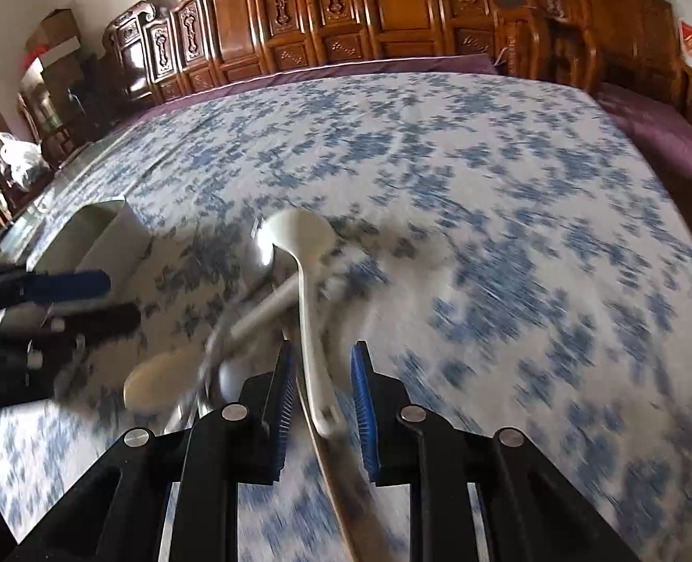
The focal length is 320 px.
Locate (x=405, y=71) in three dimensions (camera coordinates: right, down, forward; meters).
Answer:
(0.187, -0.618, 0.801)

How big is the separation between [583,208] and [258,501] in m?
0.316

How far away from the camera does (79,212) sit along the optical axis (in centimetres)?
27.7

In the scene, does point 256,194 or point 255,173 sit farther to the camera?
point 255,173

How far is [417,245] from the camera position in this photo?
22.3cm

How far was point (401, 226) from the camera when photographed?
0.780ft

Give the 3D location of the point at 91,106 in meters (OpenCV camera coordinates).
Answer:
(-1.412, -0.984, 1.186)

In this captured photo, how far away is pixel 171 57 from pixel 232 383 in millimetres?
1686

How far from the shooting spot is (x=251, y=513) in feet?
0.423

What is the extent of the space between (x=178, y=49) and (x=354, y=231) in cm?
158.2

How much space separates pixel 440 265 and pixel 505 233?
61mm

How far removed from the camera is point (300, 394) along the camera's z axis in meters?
0.168

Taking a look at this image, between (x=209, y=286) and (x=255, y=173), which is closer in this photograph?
(x=209, y=286)

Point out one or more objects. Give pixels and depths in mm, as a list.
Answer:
- large white ladle (303, 285): 200 mm

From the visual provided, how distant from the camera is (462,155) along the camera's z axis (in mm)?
286

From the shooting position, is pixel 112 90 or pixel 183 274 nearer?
pixel 183 274

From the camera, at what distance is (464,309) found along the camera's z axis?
0.608ft

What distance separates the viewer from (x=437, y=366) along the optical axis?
167 mm
